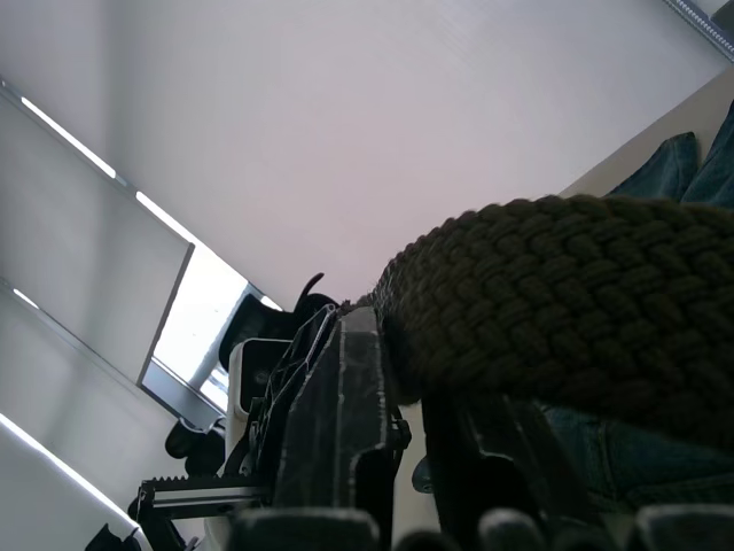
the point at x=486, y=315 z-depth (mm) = 64
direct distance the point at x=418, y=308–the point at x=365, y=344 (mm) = 11
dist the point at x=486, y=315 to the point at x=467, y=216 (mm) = 18
